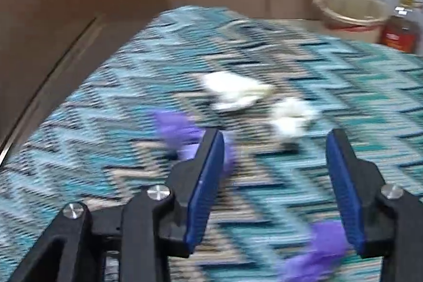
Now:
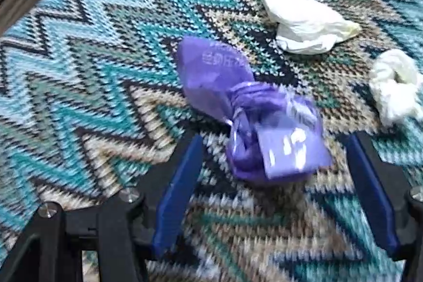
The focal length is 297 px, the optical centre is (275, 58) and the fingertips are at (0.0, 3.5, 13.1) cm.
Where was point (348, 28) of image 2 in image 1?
[262, 89]
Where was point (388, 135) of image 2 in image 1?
[284, 151]
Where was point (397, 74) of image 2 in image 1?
[287, 113]
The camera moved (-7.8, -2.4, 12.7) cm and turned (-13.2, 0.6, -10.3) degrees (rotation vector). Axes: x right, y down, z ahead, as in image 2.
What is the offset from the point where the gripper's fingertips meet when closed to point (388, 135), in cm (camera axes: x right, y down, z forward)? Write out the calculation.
Same point in image 1: (284, 151)
Lens distortion: large, but it mostly cancels out here
Without the rotation = (284, 151) rotated by (13.2, -0.6, 10.3) degrees = (271, 80)
Shift in x = 271 - 388 = -117 px
Pixels from centre = 271 - 275 = -4 px
Depth = (focal length * move right - pixels from centre * move ahead) / shift = (297 * (-7.8) - (-4) * 12.7) / (-117) = (-2316.6 - (-50.8)) / (-117) = -2265.8 / (-117) = 19.4 cm
Right of the camera: about 8.0 cm
Down from the camera: about 5.4 cm
From the fingertips = (right, down, depth) - fingertips = (8.0, 5.4, 19.4) - (0.0, 3.5, 13.1) = (8.0, 1.9, 6.3) cm
If I closed now, would that point be between the fingertips? no
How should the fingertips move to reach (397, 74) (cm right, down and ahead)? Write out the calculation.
Same point in image 1: (287, 113)
Lens distortion: small
Without the rotation = (287, 113) rotated by (13.2, -0.6, 10.3) degrees = (280, 45)
Shift in x = 280 - 397 = -117 px
Pixels from centre = 280 - 275 = 5 px
Depth = (focal length * move right - pixels from centre * move ahead) / shift = (297 * (-7.8) - 5 * 12.7) / (-117) = (-2316.6 - 63.5) / (-117) = -2380.1 / (-117) = 20.3 cm
Right of the camera: about 8.9 cm
Down from the camera: about 1.1 cm
From the fingertips = (right, down, depth) - fingertips = (8.9, 1.1, 20.3) - (0.0, 3.5, 13.1) = (8.9, -2.4, 7.2) cm
If I closed now, would that point be between the fingertips? no
